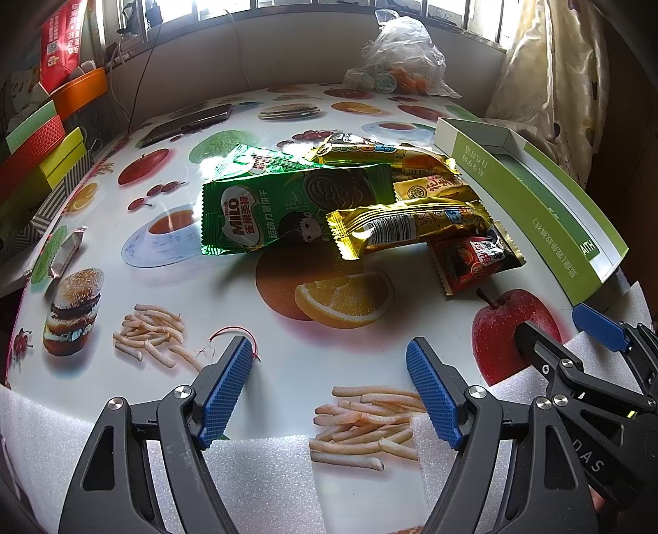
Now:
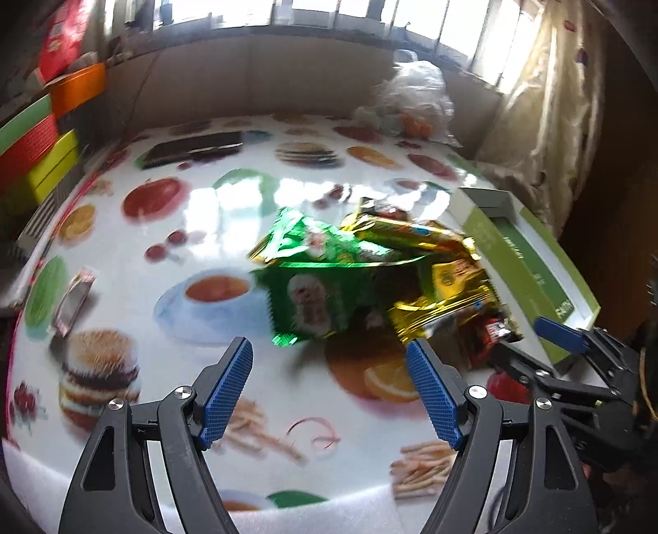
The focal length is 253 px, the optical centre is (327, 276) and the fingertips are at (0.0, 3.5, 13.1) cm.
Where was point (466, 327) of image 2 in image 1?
[443, 244]
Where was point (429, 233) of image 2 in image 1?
[394, 150]
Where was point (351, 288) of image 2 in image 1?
[281, 194]
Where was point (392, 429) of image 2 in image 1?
[324, 357]
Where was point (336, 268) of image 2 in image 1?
[265, 176]
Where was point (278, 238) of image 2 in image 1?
[224, 165]
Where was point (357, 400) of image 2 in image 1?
[285, 318]
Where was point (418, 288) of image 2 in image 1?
[370, 195]
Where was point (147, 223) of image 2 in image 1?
[134, 185]
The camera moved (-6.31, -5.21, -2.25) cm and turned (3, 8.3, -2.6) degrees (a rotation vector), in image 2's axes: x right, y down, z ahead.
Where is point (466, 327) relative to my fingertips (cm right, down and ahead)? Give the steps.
Same point in image 1: (443, 244)
Lens distortion: too large to triangulate
Estimated depth ≈ 18.4 cm
Right of the camera ≈ 11.6 cm
Down from the camera ≈ 4.2 cm
From the fingertips = (right, down, depth) - fingertips = (11.6, 4.2, 18.4) - (0.0, 3.5, 13.1) = (11.6, 0.7, 5.3) cm
Between the fingers? no
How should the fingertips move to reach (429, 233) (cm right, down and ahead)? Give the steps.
Same point in image 1: (394, 150)
Lens distortion: large, but it mostly cancels out here
Corrected for the turn = (394, 150) rotated by (-3, -8.3, 2.6) degrees = (360, 172)
Disparity in x = 360 - 429 = -69 px
Pixels from centre = 360 - 327 = 33 px
Depth = (focal length × move right - pixels from centre × move ahead) / disparity = (253 × (-6.31) - 33 × (-2.25)) / (-69) = (-1596.43 - (-74.25)) / (-69) = -1522.18 / (-69) = 22.1 cm
Right of the camera ≈ 9.6 cm
Down from the camera ≈ -4.0 cm
From the fingertips = (right, down, depth) - fingertips = (9.6, -4.0, 22.1) - (0.0, 3.5, 13.1) = (9.6, -7.5, 9.0) cm
Between the fingers? no
